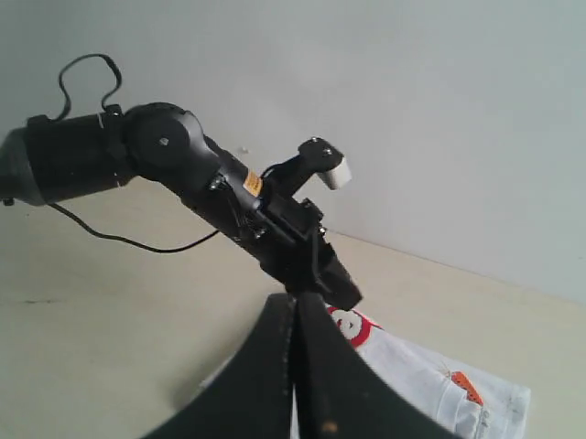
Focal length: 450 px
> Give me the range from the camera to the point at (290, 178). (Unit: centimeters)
around 45.4 cm
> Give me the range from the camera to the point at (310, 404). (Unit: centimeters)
around 7.3 cm
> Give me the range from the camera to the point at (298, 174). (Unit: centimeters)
around 45.3 cm
